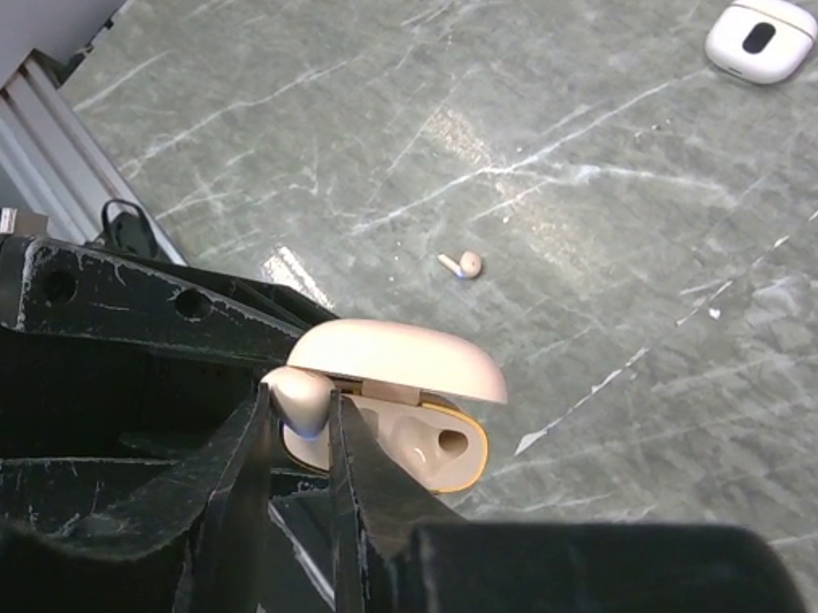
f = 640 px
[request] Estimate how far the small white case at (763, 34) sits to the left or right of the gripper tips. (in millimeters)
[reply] right: 266
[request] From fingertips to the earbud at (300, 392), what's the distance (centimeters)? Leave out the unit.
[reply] 0.5
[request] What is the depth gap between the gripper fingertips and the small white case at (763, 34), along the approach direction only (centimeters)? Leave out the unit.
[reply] 29.5
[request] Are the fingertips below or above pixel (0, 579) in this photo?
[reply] above
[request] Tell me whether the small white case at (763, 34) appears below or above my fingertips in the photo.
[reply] above
